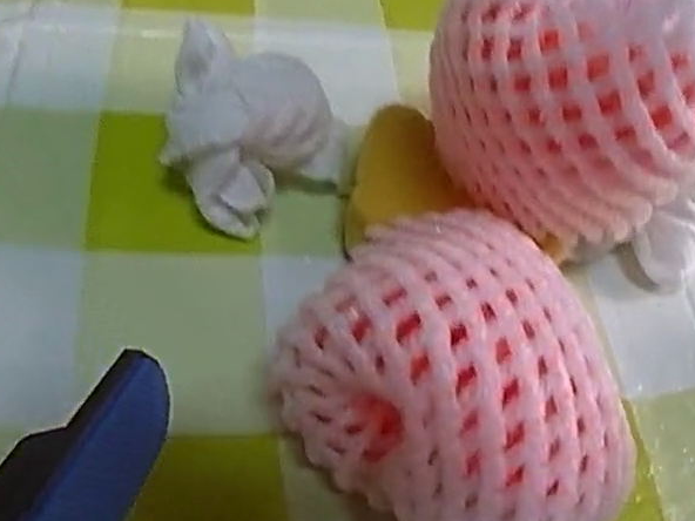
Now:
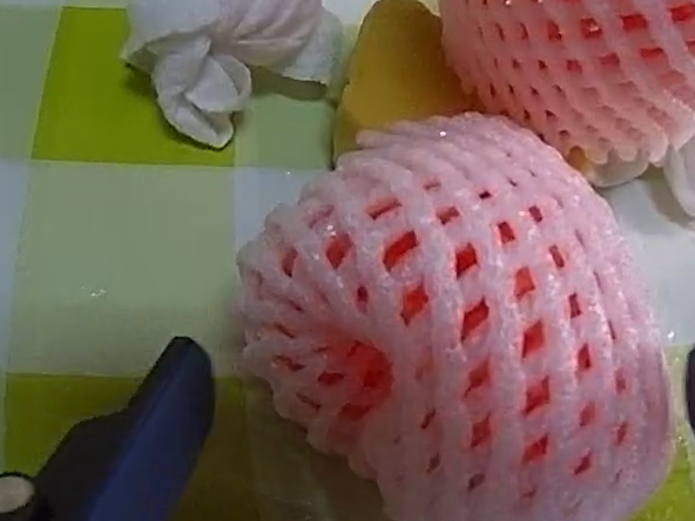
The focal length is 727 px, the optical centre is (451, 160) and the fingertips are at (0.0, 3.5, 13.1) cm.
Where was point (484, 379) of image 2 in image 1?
[474, 424]
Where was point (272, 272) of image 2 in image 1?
[308, 346]
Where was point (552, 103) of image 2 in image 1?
[527, 200]
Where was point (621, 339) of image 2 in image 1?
[581, 392]
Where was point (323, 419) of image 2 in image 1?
[347, 462]
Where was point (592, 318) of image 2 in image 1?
[557, 376]
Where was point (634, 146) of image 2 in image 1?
[599, 230]
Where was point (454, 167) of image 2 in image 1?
[447, 261]
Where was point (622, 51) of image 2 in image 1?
[579, 163]
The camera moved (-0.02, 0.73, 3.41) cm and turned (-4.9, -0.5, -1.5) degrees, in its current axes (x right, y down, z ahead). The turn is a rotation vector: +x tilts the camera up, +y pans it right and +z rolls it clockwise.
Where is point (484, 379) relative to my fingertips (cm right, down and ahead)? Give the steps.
Same point in image 1: (474, 424)
Lens distortion: too large to triangulate
Depth ≈ 10.6 cm
Right of the camera = (x - centre x) × depth / focal length = (484 - 451) × 10.6 / 727 = 0.5 cm
Down from the camera = (y - centre y) × depth / focal length = (379 - 160) × 10.6 / 727 = 3.2 cm
From the fingertips = (right, down, depth) - fingertips = (0.5, 3.2, 10.6) - (0.0, 3.5, 13.1) = (0.5, -0.3, -2.5) cm
If I closed now, would that point be between the fingertips? yes
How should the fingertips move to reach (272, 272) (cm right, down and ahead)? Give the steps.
Same point in image 1: (308, 346)
Lens distortion: small
Without the rotation = (308, 346) rotated by (4.9, 0.5, 1.5) degrees = (313, 277)
Parallax in x = 313 - 272 = 41 px
Pixels from centre = 313 - 451 = -138 px
Depth = (focal length × move right - pixels from centre × move ahead) / parallax = (727 × (-0.02) - (-138) × 3.41) / 41 = (-14.54 - (-470.58)) / 41 = 456.04 / 41 = 11.1 cm
Right of the camera = (x - centre x) × depth / focal length = (272 - 451) × 11.1 / 727 = -2.7 cm
Down from the camera = (y - centre y) × depth / focal length = (272 - 160) × 11.1 / 727 = 1.7 cm
From the fingertips = (right, down, depth) - fingertips = (-2.7, 1.7, 11.1) - (0.0, 3.5, 13.1) = (-2.7, -1.8, -2.0) cm
If I closed now, would that point be between the fingertips? no
